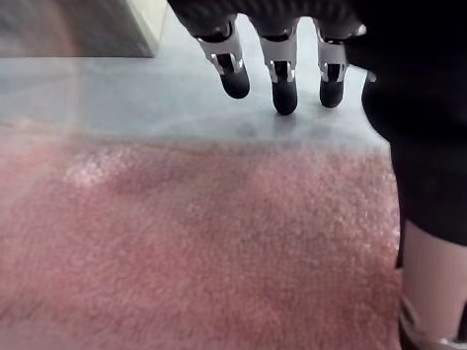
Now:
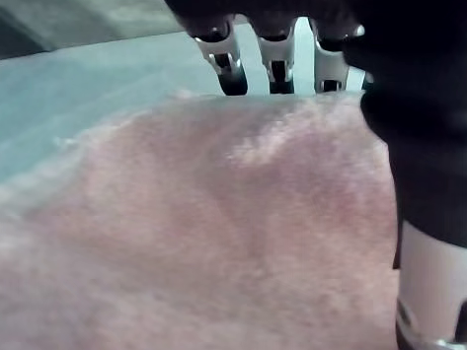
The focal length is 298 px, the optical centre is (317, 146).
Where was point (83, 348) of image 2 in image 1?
out of view
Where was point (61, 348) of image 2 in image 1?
out of view
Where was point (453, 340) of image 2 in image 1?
on the gripper
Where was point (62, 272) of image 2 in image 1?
out of view
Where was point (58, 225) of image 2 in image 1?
out of view
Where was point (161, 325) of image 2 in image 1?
out of view
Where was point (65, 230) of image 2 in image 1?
out of view
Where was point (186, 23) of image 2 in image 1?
on the gripper
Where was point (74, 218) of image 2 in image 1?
out of view
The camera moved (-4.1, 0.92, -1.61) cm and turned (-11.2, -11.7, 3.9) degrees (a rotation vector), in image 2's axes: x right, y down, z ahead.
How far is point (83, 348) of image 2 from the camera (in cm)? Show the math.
Match in image 1: out of view, so can't triangulate
Depth by eye ≈ 11.5 cm
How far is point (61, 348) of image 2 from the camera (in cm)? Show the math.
Match in image 1: out of view, so can't triangulate
Depth by eye ≈ 11.5 cm
